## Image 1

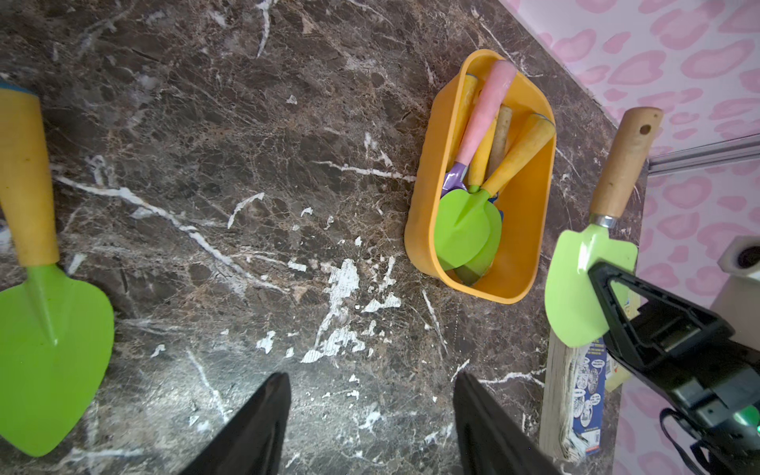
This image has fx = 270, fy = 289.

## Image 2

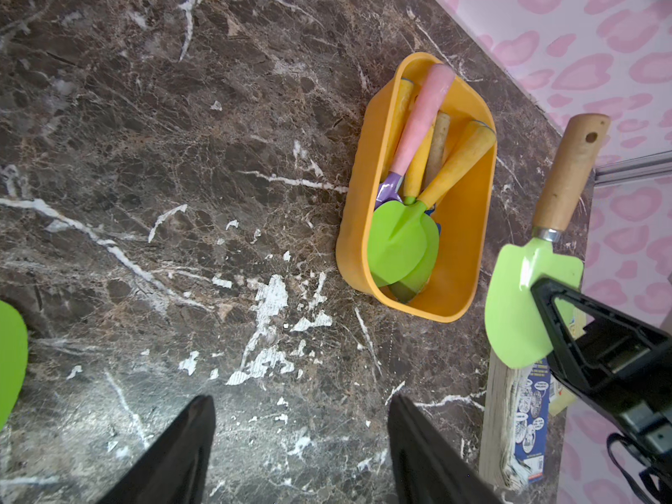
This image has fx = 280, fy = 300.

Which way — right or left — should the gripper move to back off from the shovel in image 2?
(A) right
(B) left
(B)
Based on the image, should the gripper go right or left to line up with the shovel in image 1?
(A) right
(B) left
(A)
